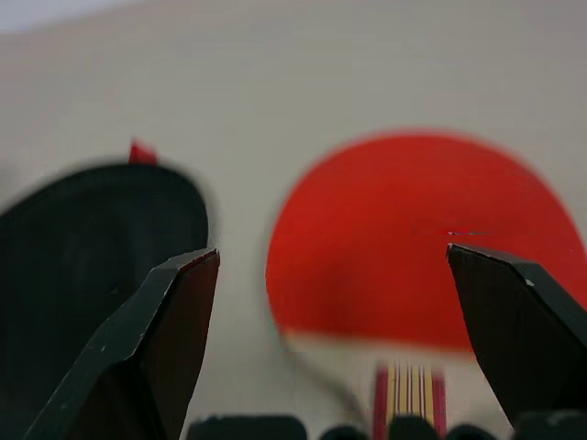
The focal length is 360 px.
3D dist pixel 83,180 to pixel 345,313: 8.9 inches
nearer the camera, pixel 459,288 or pixel 345,313: pixel 459,288
pixel 83,180 observed depth: 10.9 inches
farther target (pixel 570,327, pixel 77,238): pixel 77,238
camera depth of pixel 390,153: 9.3 inches
pixel 477,263 distance from pixel 459,288: 0.5 inches
